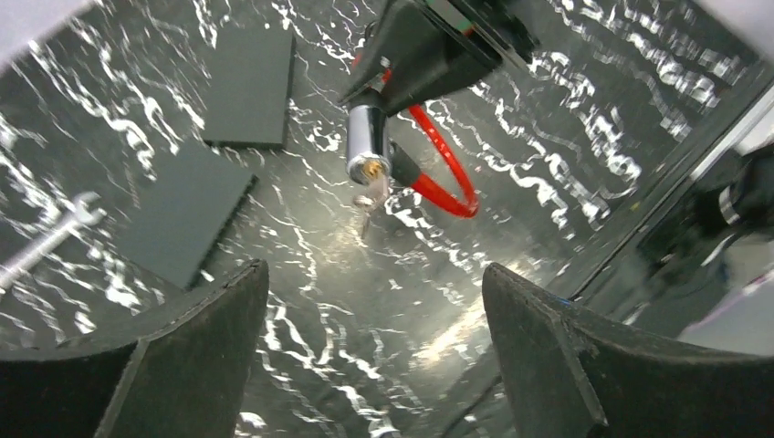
Of the left or right border of the picture, which does the dark block at pixel <251, 64> sit away from?
Answer: right
If you subtract the horizontal image position of the dark block at pixel <251, 64> from that of the chrome cylinder at pixel <369, 152>, measured from the left edge, is the result positive?
Answer: yes
If a sensor reports each object's distance from the lens in meters, which reading would be higher, the dark block at pixel <251, 64> or the chrome cylinder at pixel <369, 152>?
Answer: the dark block
